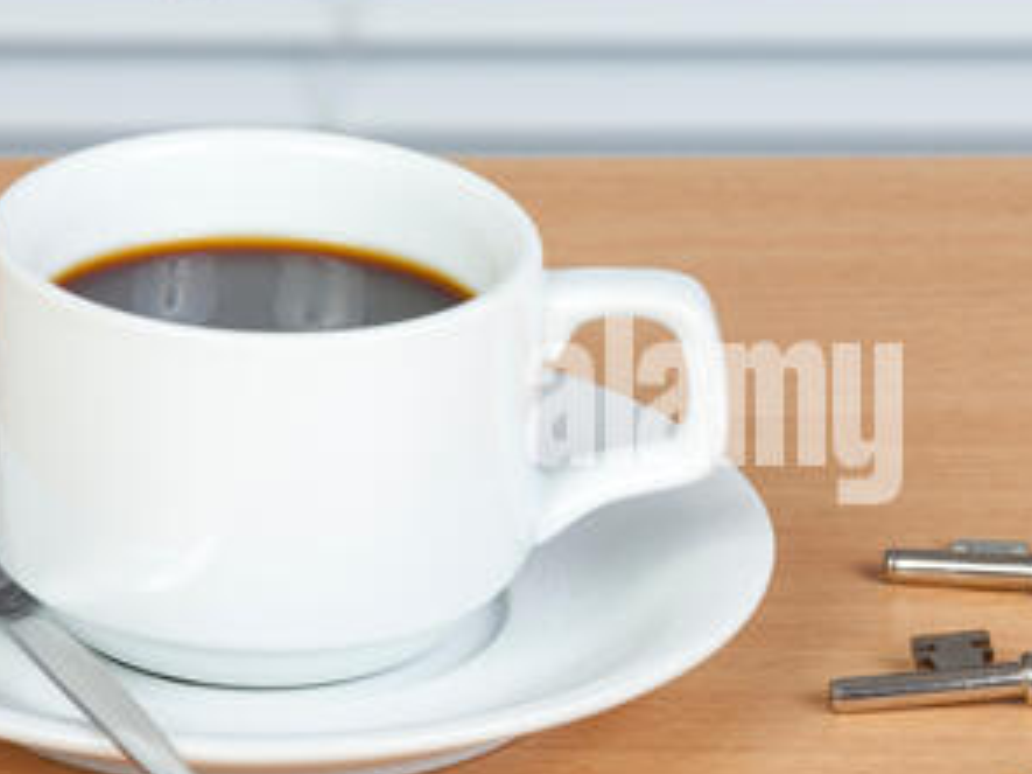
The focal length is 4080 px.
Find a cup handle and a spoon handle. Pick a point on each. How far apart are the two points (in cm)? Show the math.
Cup handle: pixel (701, 387), depth ≈ 60.3 cm
Spoon handle: pixel (103, 702), depth ≈ 56.0 cm
Difference in the image plane ≈ 9.3 cm
Depth difference = 60.3 - 56.0 = 4.3 cm
Straight-line distance = √(difference in the image plane² + depth difference²) = √(9.3² + 4.3²) = 10.2 cm
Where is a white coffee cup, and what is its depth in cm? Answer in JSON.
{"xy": [295, 425], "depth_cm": 55.9}
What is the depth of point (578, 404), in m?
0.67
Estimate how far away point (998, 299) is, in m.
0.76
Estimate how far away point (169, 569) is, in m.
0.56
